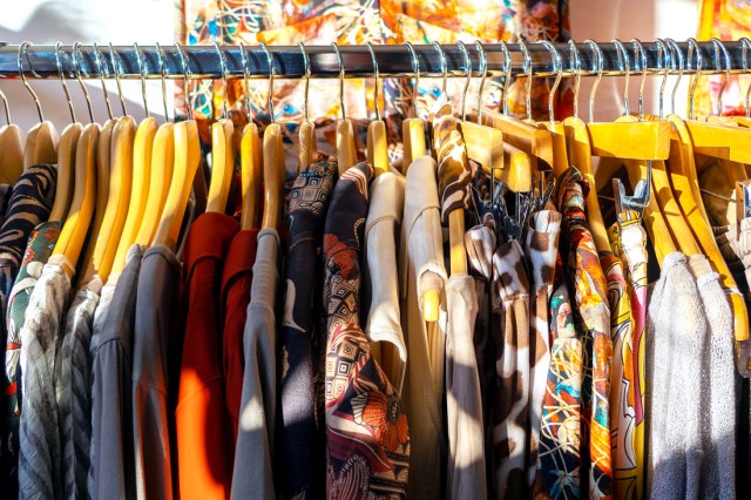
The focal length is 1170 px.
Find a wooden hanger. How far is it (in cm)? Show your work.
Position in the image: (80, 200)
Opposite edges: (68, 276), (93, 123)
Span in pixels = √((93 − 68)² + (276 − 123)²) = 155 px
True span ≈ 19.7 cm
Distance from the camera = focal length × true span ÷ span in pixels = 1170 × 19.7 ÷ 155 = 148.7 cm
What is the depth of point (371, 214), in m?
1.426
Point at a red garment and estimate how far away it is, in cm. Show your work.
Position in the image: (237, 318)
Opposite edges: (232, 450), (242, 231)
Span in pixels = √((242 − 232)² + (450 − 231)²) = 219 px
True span ≈ 25.1 cm
Distance from the camera = focal length × true span ÷ span in pixels = 1170 × 25.1 ÷ 219 = 134.1 cm
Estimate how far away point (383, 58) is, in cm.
156.6
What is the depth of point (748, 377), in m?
1.386
